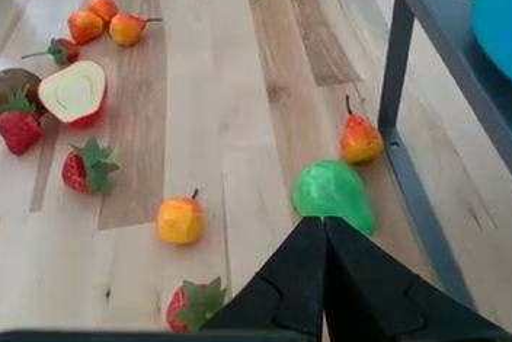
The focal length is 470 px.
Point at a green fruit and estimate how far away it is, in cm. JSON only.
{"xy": [330, 195], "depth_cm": 31.2}
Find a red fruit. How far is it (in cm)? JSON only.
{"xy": [89, 166], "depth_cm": 32.8}
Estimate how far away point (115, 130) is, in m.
0.395
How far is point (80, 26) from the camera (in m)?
0.470
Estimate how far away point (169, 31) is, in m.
0.491
